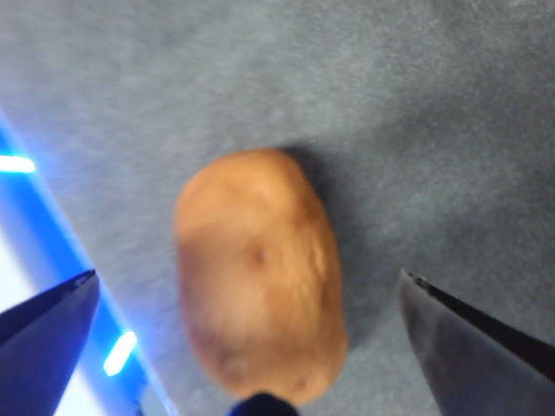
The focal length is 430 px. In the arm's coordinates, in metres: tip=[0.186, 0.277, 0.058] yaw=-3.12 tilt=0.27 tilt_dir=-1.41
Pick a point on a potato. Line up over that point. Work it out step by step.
Potato: pixel (260, 272)
Going straight down, the gripper lands at: (258, 276)
Gap right in the picture ≈ 0.001 m
Gap up in the picture ≈ 0.002 m
Picture right, in the arm's axes = (cos(yaw), sin(yaw)) = (cos(-3.12), sin(-3.12)) = (-1.000, -0.022)
Picture up, in the arm's axes = (-sin(yaw), cos(yaw)) = (0.022, -1.000)
Move = gap right · picture right + gap up · picture up = 0.001 · (-1.000, -0.022) + 0.002 · (0.022, -1.000) = (-0.001, -0.002) m
Goal = tip + move = (0.186, 0.277) + (-0.001, -0.002) = (0.185, 0.275) m
Length of the move = √((-0.001)² + (-0.002)²) = 0.002 m
Lined up to begin with (within 0.02 m)? 0.002 < 0.02, so yes
